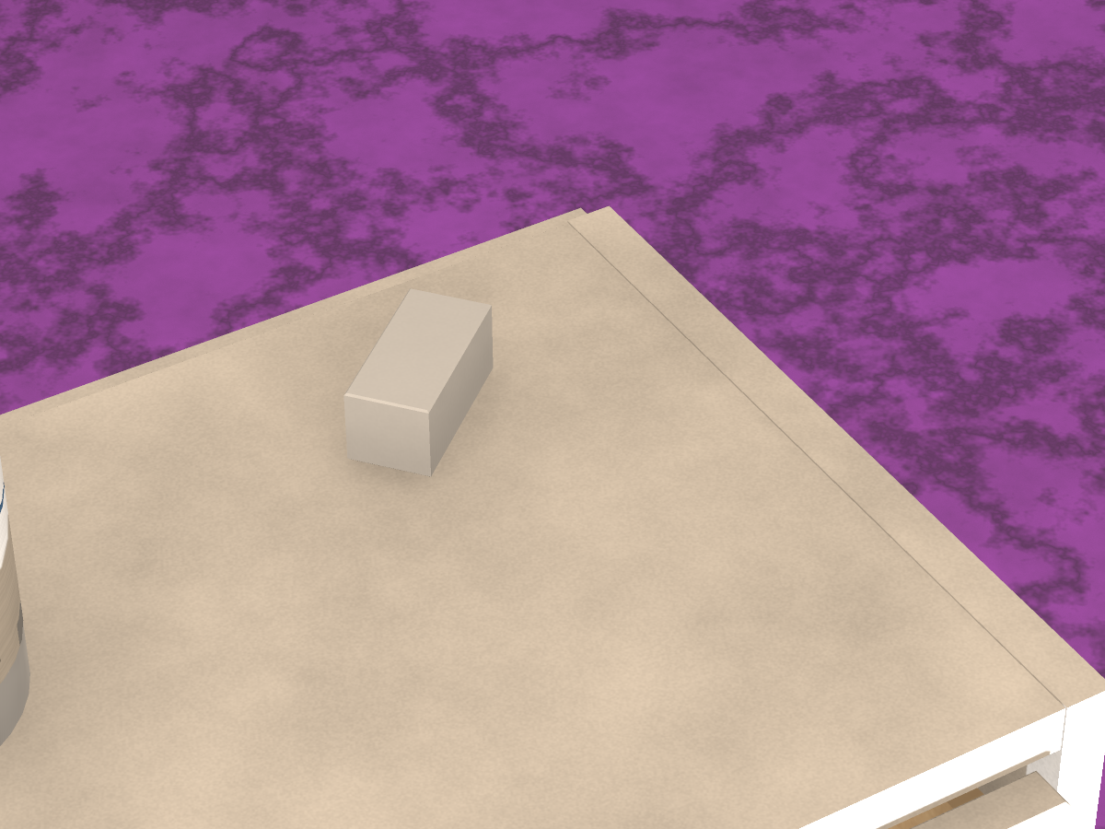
<question>Distance of pixel x=708, y=827 relative to the block seen at x=419, y=382?</question>
<answer>13 cm.</answer>
<question>For this image, determine the depth of pixel x=282, y=161.</question>
<answer>300 cm.</answer>
<question>Which is nearer to the camera, would you say: pixel x=771, y=673 or pixel x=71, y=377?</question>
<answer>Pixel x=771, y=673.</answer>
<question>Which is the far one, pixel x=708, y=827 or pixel x=1099, y=659?</question>
<answer>Pixel x=1099, y=659.</answer>
<question>Distance of pixel x=282, y=161 relative to pixel x=116, y=17?</question>
<answer>28 cm.</answer>
<question>closest to cam between pixel x=116, y=17 and the block seen at x=419, y=382?</question>
<answer>The block seen at x=419, y=382.</answer>
